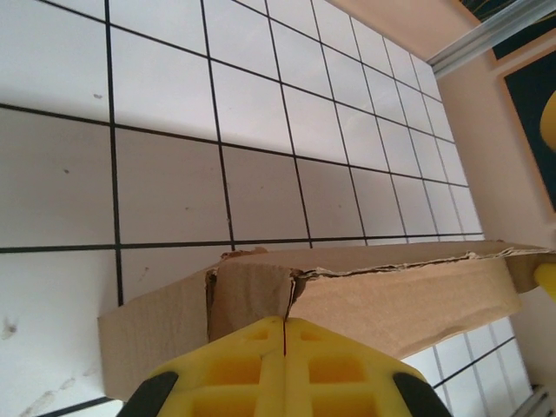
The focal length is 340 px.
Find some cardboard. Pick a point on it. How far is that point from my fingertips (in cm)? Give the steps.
Where the fingertips would meet: pixel (281, 335), depth: about 9.4 cm
Cardboard: pixel (398, 299), depth: about 18.2 cm
Ahead = object depth - fingertip depth = 18.2 - 9.4 = 8.8 cm
Right of the fingertips: about 6.3 cm
Down from the fingertips: about 1.3 cm
Total distance = sqrt(ahead^2 + right^2 + down^2) = sqrt(8.8^2 + 6.3^2 + 1.3^2) = 10.9 cm
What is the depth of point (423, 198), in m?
0.573
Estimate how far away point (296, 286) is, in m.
0.102
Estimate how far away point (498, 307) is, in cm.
25.6
